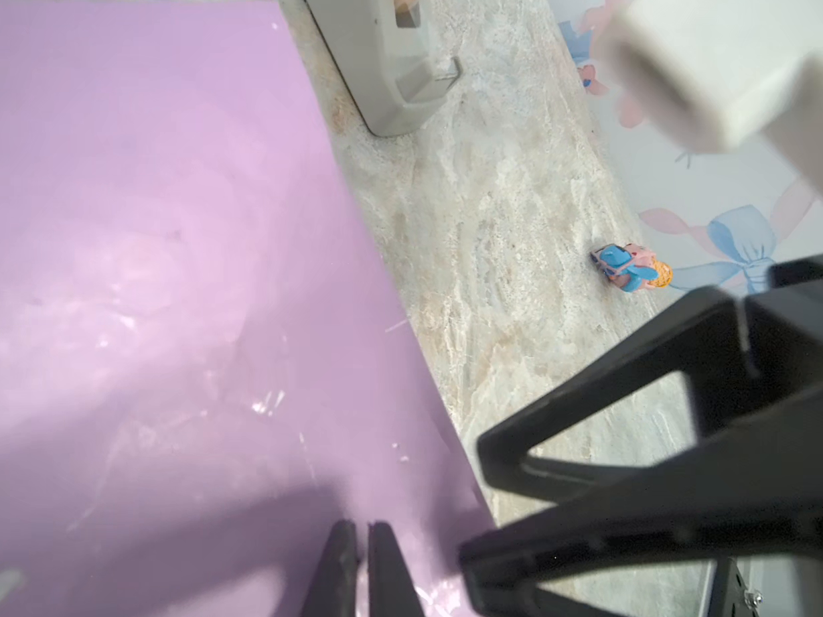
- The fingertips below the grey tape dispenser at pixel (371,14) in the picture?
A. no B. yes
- B. yes
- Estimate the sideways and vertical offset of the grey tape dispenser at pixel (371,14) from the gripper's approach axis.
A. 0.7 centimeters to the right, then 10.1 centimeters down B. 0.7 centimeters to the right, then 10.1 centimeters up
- B. 0.7 centimeters to the right, then 10.1 centimeters up
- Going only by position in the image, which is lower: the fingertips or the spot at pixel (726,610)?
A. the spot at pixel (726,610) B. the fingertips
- A. the spot at pixel (726,610)
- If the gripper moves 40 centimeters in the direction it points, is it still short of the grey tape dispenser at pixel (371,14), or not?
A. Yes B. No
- B. No
